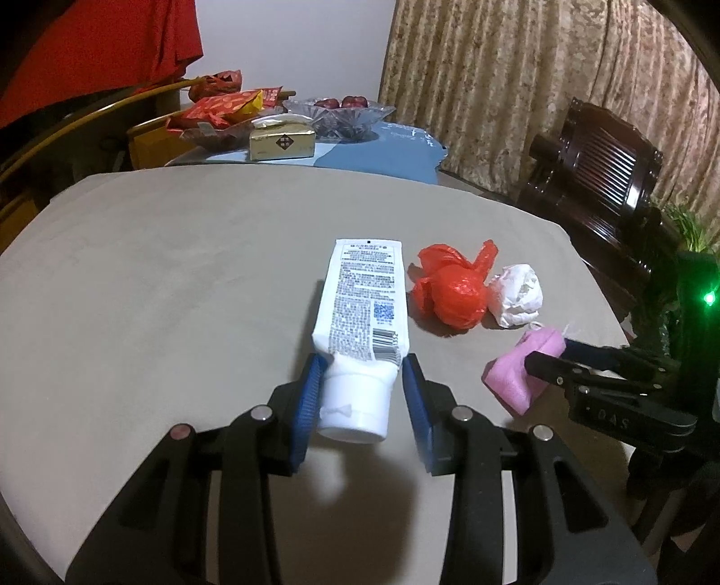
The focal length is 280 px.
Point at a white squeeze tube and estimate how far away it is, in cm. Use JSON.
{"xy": [361, 327], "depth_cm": 13.2}
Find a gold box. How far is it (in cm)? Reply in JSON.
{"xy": [286, 141], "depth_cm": 42.1}
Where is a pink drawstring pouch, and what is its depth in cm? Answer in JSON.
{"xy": [508, 378], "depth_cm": 16.5}
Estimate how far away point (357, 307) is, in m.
0.142
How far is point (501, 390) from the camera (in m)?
0.169
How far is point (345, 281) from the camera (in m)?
0.158
